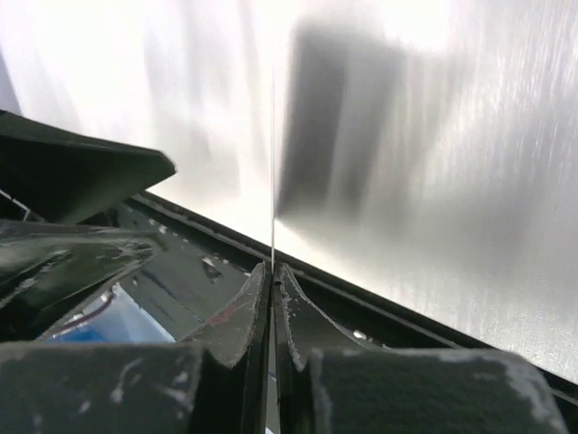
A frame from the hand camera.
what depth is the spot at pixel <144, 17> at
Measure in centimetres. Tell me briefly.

Its depth is about 21.4 cm.

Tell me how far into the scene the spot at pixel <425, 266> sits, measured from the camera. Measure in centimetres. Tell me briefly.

It's about 12.9 cm away.

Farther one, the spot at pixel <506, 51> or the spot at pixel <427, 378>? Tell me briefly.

The farther one is the spot at pixel <506, 51>.

